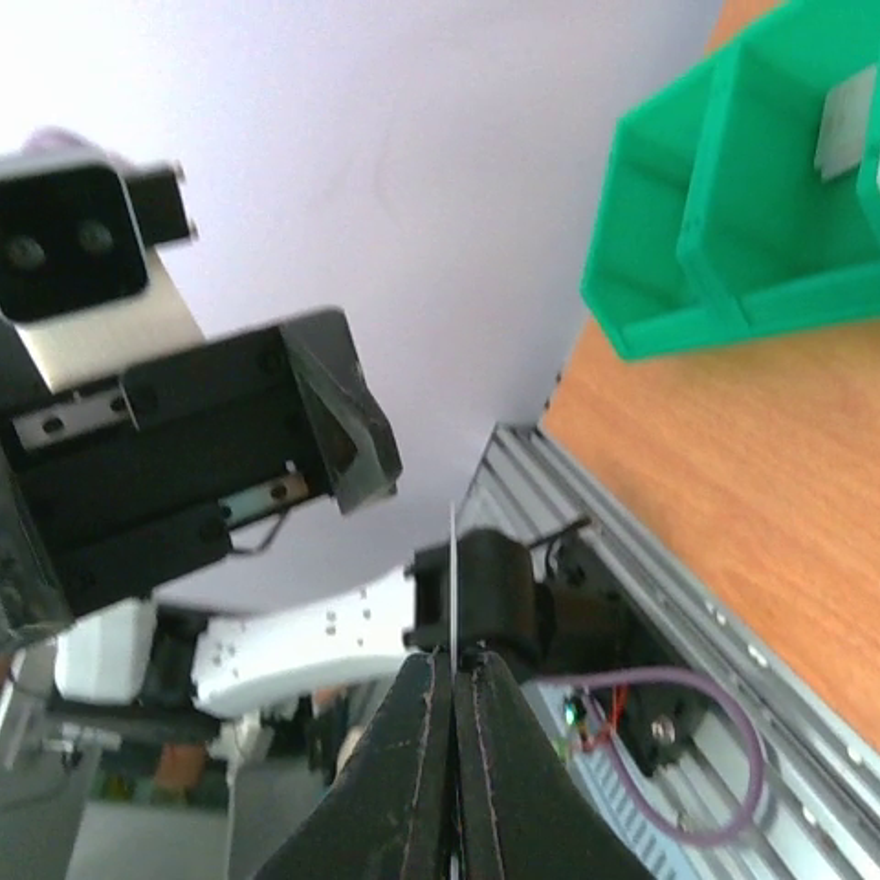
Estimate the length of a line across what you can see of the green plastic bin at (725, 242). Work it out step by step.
Real size: about 17.8 cm
Opposite edges: (735, 40), (760, 336)
Apparent size = sqrt((760 - 735)^2 + (336 - 40)^2) = 297 px
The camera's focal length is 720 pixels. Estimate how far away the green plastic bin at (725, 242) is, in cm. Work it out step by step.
Distance = focal length * real size / apparent size = 720 * 17.8 / 297 = 43.2 cm
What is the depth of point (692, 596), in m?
0.458
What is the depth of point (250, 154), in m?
0.614
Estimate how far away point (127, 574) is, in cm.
22.0
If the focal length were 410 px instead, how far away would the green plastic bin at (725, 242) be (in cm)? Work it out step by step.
Distance = focal length * real size / apparent size = 410 * 17.8 / 297 = 24.6 cm
